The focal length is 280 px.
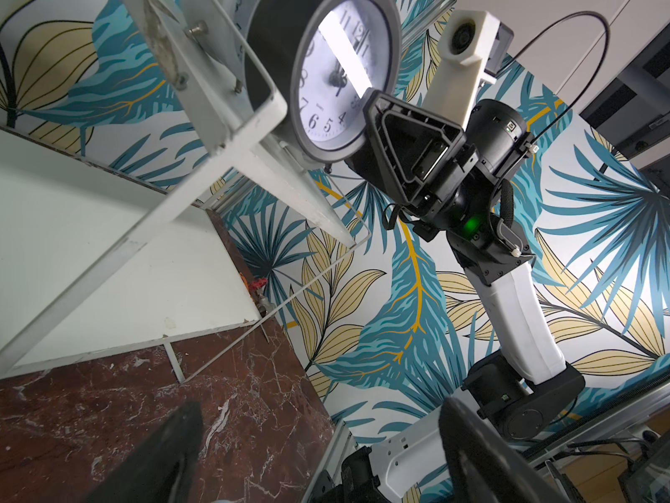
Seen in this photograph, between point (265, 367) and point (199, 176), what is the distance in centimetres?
60.1

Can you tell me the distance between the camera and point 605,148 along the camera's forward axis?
714 mm

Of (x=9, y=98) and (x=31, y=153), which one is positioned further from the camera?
(x=9, y=98)

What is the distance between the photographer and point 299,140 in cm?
16.0

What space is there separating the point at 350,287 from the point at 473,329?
336 millimetres

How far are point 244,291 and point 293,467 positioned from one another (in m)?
0.351

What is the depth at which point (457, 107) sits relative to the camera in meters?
0.237

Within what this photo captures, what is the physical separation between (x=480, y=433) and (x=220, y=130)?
5.06 inches

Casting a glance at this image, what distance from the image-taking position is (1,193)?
191 millimetres

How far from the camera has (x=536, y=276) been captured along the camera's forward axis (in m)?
0.724

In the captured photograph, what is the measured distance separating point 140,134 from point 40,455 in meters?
0.570

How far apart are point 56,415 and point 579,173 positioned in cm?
104.6

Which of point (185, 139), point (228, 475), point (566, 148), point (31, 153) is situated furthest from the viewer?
point (566, 148)

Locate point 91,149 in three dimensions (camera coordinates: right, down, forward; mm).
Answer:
(-506, -197, 555)

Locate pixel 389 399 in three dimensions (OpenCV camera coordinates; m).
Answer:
(0.147, 0.381, 0.785)

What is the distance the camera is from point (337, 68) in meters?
0.166

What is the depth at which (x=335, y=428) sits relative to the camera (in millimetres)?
758

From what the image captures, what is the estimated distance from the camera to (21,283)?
16.9cm

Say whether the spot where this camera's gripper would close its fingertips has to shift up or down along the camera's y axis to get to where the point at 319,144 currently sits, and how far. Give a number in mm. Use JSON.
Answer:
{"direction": "up", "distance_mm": 115}

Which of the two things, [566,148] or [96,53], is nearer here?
[96,53]

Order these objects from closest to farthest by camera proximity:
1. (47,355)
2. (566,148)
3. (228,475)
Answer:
(47,355) < (228,475) < (566,148)

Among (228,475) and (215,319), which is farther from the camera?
(228,475)

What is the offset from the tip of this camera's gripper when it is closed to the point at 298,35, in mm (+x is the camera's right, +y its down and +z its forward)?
(-13, -148, 40)

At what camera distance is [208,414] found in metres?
0.434

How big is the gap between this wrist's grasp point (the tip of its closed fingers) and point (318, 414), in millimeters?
704

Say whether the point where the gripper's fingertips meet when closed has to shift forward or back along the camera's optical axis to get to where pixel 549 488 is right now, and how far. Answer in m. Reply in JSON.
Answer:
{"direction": "back", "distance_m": 0.034}

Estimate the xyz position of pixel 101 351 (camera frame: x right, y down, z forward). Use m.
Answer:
(-0.166, 0.066, 0.191)
